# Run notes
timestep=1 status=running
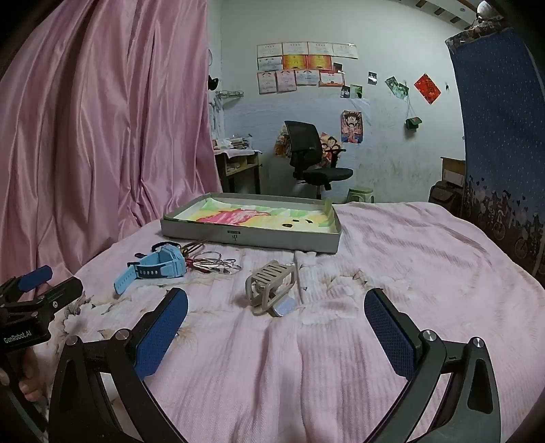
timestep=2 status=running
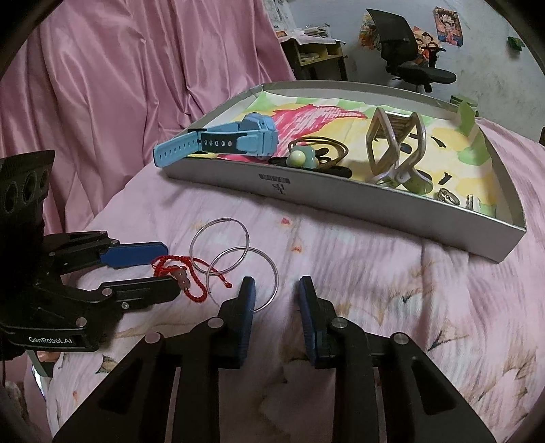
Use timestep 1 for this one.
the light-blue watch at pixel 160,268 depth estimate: 232mm
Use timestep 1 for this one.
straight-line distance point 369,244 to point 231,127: 2137mm
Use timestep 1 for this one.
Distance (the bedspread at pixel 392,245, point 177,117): 1236mm
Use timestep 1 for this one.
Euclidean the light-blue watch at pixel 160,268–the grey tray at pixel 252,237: 160mm
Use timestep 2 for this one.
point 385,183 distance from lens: 112mm
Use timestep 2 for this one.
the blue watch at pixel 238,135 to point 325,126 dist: 111mm
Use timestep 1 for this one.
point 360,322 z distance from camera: 176mm
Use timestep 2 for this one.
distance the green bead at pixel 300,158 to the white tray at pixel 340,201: 44mm
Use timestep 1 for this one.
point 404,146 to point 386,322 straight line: 2502mm
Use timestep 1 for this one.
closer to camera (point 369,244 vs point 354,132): point 369,244
